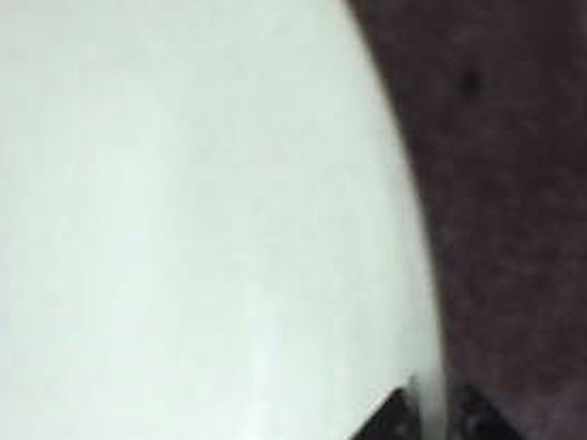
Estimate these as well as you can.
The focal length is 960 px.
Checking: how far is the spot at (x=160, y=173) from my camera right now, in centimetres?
15.4 centimetres
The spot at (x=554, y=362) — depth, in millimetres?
132 millimetres
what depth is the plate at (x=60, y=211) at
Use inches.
6.4 inches
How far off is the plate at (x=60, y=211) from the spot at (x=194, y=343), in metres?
0.031 metres
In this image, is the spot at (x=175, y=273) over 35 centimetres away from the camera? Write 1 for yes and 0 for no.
0
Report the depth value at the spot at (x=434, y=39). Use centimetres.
13.8 centimetres
